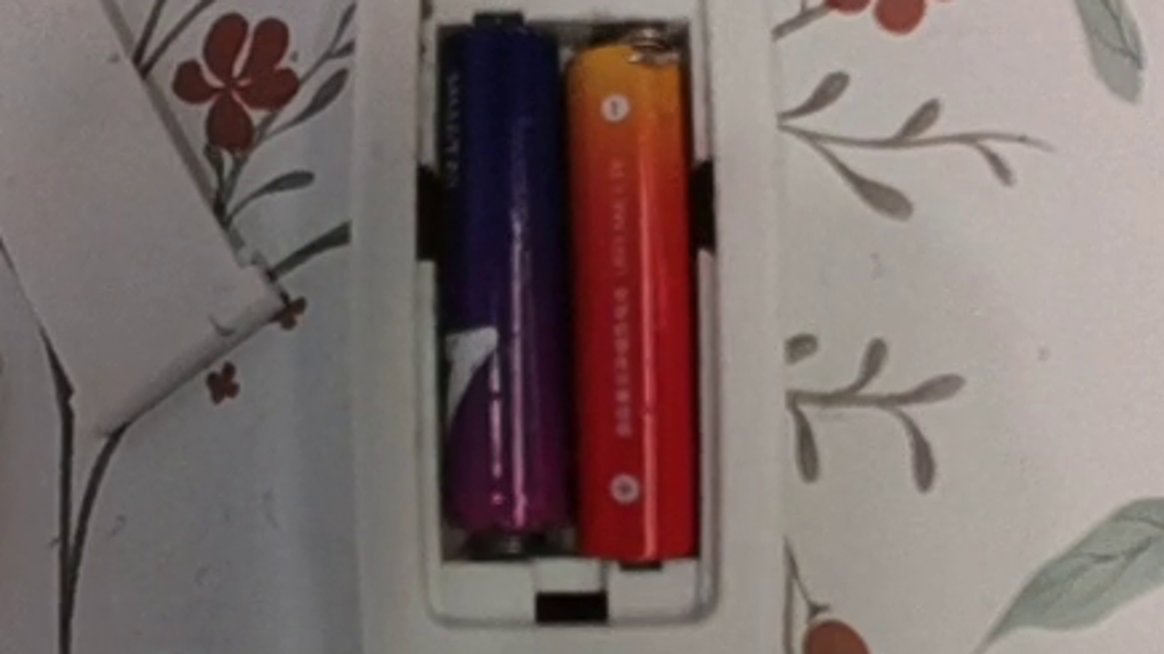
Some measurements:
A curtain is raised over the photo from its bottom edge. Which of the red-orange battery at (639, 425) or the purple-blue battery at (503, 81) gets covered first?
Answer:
the red-orange battery
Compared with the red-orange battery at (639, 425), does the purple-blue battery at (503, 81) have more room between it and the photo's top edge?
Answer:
no
